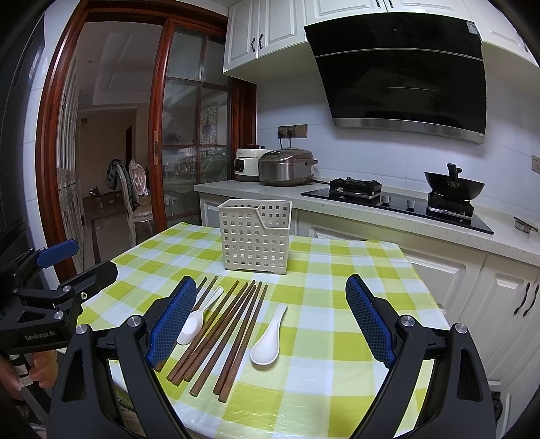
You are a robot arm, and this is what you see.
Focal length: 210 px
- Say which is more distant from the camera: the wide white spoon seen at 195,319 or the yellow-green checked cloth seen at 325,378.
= wide white spoon
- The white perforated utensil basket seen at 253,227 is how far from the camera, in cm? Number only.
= 42.4
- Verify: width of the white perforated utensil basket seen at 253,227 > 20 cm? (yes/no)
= no
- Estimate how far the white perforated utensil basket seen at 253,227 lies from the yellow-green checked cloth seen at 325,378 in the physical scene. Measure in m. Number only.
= 0.307
